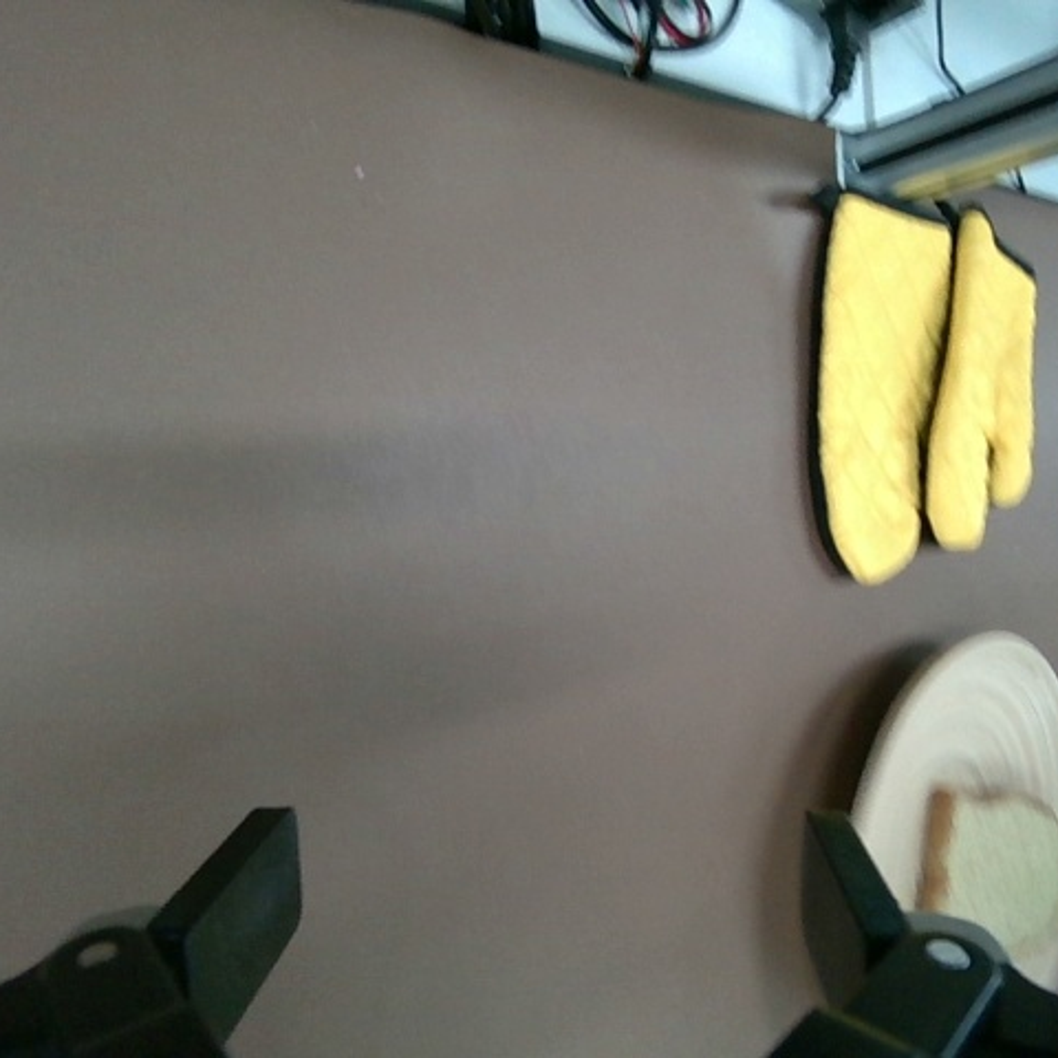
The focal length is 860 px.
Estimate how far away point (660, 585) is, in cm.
43.6
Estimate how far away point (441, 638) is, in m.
0.359
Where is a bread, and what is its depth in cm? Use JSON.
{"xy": [997, 854], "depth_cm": 58.8}
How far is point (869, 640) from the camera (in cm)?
55.0
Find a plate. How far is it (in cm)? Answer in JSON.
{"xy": [981, 721], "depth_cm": 59.6}
